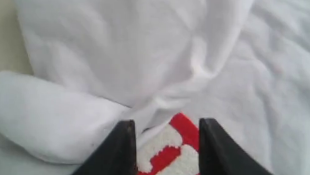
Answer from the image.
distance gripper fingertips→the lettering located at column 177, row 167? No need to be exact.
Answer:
approx 10 cm
